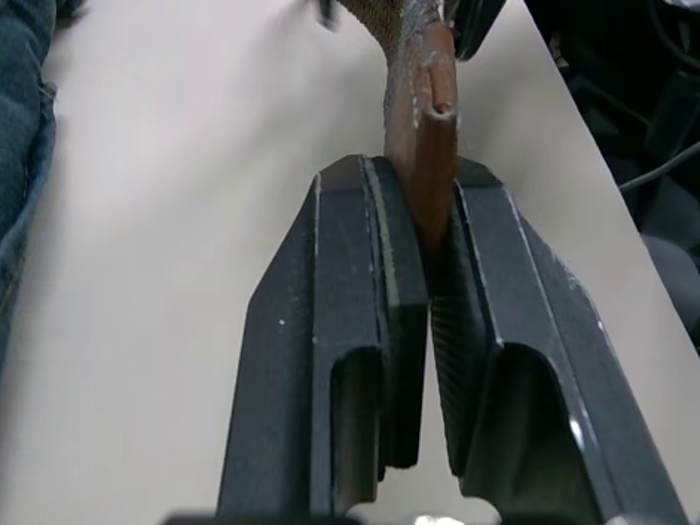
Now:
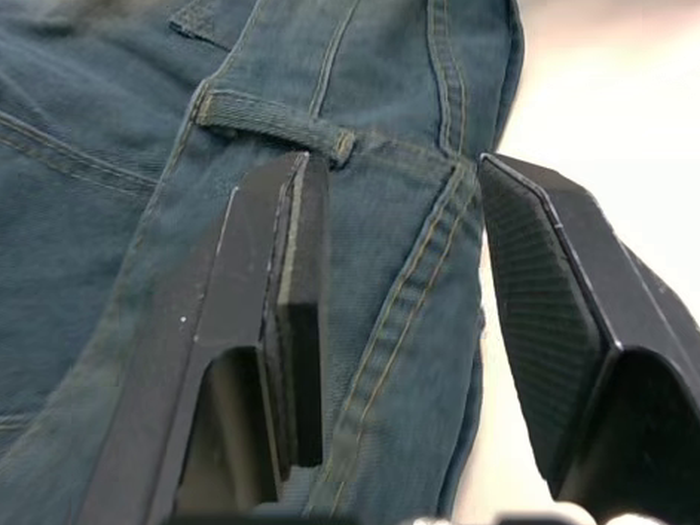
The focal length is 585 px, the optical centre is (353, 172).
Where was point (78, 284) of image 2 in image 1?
out of view
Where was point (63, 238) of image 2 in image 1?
out of view
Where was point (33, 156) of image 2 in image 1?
out of view
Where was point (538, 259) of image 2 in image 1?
on the gripper
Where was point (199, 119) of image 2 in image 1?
out of view
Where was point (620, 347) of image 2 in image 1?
on the gripper
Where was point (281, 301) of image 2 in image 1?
on the gripper
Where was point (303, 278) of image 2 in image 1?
on the gripper
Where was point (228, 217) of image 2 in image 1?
on the gripper
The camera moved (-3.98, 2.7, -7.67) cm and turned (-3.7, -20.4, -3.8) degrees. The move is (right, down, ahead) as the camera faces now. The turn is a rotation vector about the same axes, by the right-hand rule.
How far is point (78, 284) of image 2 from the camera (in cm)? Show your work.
In image 1: out of view, so can't triangulate
Estimated depth: about 19.5 cm
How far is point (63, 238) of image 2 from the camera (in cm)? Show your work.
In image 1: out of view, so can't triangulate
Estimated depth: about 20.6 cm
